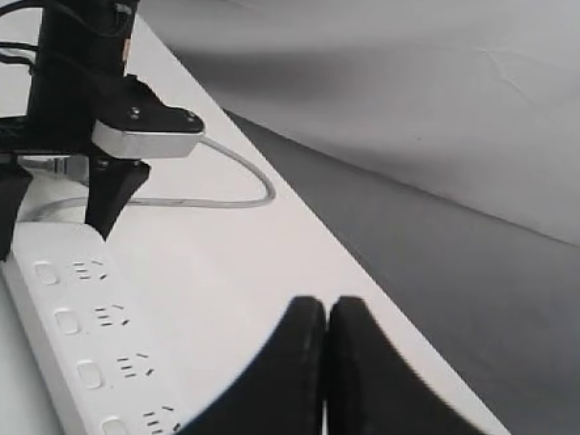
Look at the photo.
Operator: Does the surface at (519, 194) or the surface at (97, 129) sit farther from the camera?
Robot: The surface at (519, 194)
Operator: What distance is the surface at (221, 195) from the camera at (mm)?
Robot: About 702 millimetres
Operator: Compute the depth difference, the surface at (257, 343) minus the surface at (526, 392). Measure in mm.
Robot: About -410 millimetres
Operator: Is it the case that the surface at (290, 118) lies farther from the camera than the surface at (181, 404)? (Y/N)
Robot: Y
